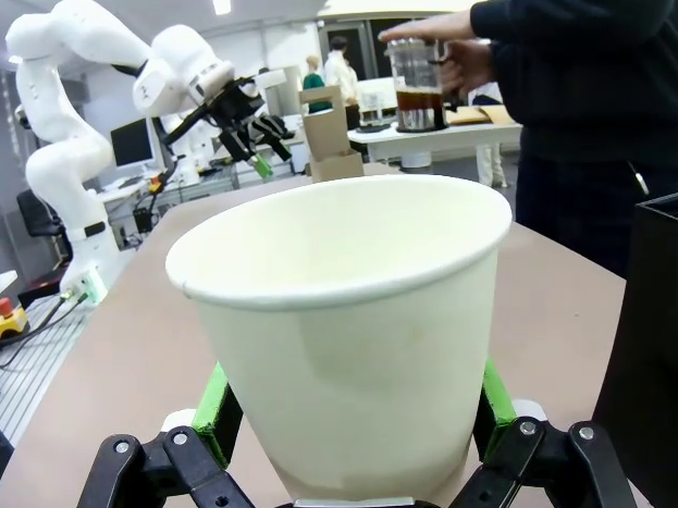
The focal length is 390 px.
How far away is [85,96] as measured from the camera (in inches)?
202.80

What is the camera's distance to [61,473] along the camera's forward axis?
8.18 inches

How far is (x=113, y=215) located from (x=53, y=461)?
2369mm

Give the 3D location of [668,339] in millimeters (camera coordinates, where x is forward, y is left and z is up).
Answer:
(128, -144, -36)

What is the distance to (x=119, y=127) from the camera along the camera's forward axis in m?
2.839

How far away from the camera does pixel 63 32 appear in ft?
1.971

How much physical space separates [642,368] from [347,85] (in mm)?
4562

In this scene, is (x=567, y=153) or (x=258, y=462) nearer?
(x=258, y=462)

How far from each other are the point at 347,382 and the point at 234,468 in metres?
0.190

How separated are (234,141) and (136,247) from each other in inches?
79.86

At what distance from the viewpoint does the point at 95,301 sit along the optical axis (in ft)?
2.641

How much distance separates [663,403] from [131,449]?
0.211 metres

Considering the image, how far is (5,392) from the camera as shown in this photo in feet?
1.729

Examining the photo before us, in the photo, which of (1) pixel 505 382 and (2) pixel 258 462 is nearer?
(2) pixel 258 462

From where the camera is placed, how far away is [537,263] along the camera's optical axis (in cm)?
40.3

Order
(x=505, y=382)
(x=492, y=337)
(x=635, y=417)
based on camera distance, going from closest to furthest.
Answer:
(x=635, y=417) → (x=505, y=382) → (x=492, y=337)

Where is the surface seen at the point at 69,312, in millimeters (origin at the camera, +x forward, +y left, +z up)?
(718, 586, -124)

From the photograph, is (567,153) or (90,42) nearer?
(567,153)

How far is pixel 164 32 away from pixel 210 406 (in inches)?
28.76

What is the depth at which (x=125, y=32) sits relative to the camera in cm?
67.2

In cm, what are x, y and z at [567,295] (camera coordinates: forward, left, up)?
(33.4, -21.7, -3.8)

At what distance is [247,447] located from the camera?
0.759 ft

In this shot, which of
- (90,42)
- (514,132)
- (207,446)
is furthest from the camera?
(514,132)
